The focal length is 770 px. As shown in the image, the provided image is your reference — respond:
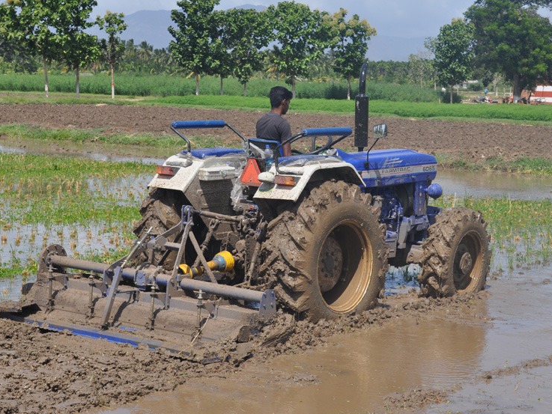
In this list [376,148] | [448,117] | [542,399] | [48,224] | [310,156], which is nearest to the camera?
[542,399]

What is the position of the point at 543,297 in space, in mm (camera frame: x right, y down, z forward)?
(3048, 1033, 8789)

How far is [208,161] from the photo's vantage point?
24.3ft

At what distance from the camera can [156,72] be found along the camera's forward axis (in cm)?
7829

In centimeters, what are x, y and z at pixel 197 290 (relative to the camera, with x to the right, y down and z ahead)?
(-65, 69, 644)

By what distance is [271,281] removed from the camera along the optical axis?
664 centimetres

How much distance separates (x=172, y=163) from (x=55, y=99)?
4067 cm

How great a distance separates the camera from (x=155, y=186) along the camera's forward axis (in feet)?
24.2

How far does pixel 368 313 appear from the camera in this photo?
291 inches

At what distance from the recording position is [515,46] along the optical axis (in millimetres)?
67917

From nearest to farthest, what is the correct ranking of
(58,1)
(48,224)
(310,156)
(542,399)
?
1. (542,399)
2. (310,156)
3. (48,224)
4. (58,1)

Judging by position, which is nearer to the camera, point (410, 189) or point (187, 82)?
point (410, 189)

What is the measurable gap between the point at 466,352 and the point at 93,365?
3.19 m

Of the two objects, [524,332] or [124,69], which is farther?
[124,69]

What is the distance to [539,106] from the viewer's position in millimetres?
45612

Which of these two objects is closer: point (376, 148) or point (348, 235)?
point (348, 235)

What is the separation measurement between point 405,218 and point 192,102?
40644mm

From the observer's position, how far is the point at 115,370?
5.64 metres

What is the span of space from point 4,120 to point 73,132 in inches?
212

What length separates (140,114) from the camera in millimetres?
35678

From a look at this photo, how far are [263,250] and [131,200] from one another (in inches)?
290

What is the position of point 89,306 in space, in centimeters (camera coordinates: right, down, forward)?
(-160, 86, 667)

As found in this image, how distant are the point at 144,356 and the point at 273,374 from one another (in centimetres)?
100
